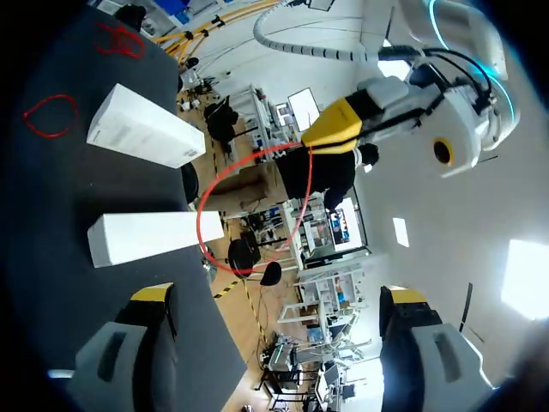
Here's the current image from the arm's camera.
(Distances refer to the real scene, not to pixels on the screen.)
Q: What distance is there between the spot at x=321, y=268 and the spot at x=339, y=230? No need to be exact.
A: Roughly 10 feet.
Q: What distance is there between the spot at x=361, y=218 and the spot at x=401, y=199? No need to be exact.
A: Roughly 10 feet.
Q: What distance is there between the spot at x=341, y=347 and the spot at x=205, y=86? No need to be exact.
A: Roughly 15 feet.
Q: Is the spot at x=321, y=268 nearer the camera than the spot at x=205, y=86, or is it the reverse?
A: The spot at x=205, y=86, it seems.
